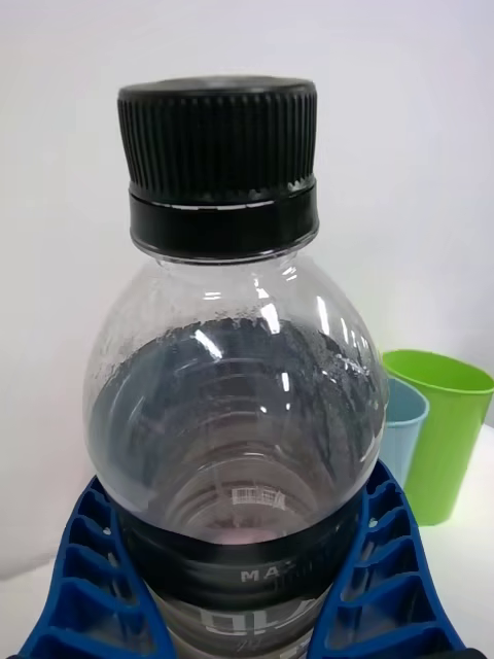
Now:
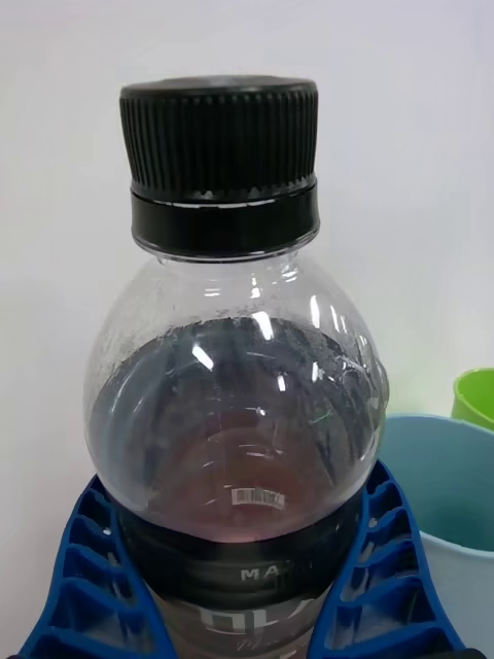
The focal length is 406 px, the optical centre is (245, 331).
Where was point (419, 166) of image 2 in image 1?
[363, 199]
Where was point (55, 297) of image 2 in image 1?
[126, 248]
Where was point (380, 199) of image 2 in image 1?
[333, 218]
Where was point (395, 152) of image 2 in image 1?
[345, 188]
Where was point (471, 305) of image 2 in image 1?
[406, 306]
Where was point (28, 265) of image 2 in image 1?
[115, 228]
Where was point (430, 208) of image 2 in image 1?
[371, 229]
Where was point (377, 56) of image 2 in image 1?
[334, 127]
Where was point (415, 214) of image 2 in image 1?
[359, 232]
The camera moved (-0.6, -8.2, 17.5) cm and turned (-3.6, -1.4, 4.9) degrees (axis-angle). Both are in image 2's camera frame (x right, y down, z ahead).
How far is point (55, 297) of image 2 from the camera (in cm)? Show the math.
Match in image 1: (126, 248)
Lens distortion: small
Corrected for the turn = (126, 248) rotated by (3.6, 1.4, -4.9) degrees = (127, 232)
Shift in x = 127 - 55 = 72 px
Pixels from centre = 127 - 245 = -118 px
Depth = (focal length × move right - pixels from centre × move ahead) / shift = (406 × (-0.6) - (-118) × 17.5) / 72 = (-243.6 - (-2065)) / 72 = 1821.4 / 72 = 25.3 cm
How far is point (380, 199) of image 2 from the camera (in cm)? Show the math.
Match in image 1: (333, 218)
Lens distortion: small
Corrected for the turn = (333, 218) rotated by (3.6, 1.4, -4.9) degrees = (334, 182)
Shift in x = 334 - 380 = -46 px
Pixels from centre = 334 - 245 = 89 px
Depth = (focal length × move right - pixels from centre × move ahead) / shift = (406 × (-0.6) - 89 × 17.5) / (-46) = (-243.6 - 1557.5) / (-46) = -1801.1 / (-46) = 39.2 cm
